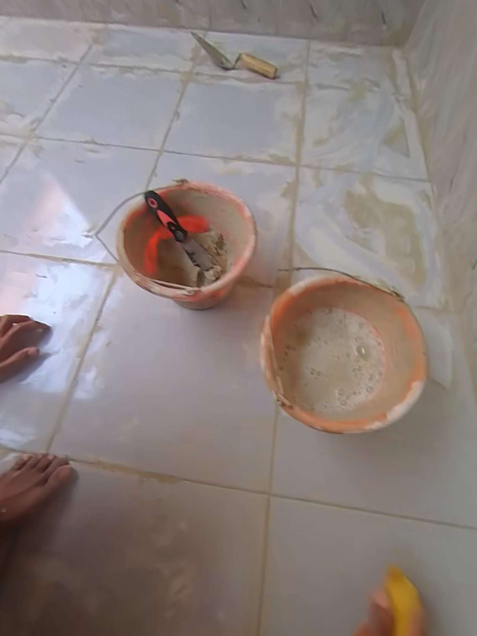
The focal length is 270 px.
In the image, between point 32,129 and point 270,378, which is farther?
point 32,129

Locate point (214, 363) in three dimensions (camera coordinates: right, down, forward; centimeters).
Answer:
(-4.9, 9.3, 54.4)

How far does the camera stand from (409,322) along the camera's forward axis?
0.424 metres

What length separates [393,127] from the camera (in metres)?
0.784

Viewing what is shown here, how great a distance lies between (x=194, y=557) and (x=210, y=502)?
0.249ft

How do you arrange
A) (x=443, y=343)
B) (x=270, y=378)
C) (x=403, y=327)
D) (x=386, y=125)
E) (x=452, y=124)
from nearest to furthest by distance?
1. (x=270, y=378)
2. (x=403, y=327)
3. (x=443, y=343)
4. (x=452, y=124)
5. (x=386, y=125)

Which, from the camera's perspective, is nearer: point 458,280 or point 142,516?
point 142,516

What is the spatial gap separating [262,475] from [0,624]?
1.344ft

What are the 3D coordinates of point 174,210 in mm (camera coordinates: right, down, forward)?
(-132, -221, 546)

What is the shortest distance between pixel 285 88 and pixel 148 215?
2.626 feet

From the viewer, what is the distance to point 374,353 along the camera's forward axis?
457mm

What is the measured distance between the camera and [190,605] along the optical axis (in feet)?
1.298

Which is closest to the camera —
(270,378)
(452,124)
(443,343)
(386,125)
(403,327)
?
(270,378)

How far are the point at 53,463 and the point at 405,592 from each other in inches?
21.91

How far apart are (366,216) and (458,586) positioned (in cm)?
75.5

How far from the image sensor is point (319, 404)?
17.15 inches

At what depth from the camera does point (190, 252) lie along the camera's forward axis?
564 mm

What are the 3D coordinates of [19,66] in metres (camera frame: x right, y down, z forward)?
(-0.773, -0.890, 0.940)

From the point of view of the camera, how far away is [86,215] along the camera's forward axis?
27.16 inches

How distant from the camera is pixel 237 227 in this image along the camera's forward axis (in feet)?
1.765

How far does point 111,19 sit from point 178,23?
0.280m

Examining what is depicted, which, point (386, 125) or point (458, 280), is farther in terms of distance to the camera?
point (386, 125)

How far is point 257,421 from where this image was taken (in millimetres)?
492
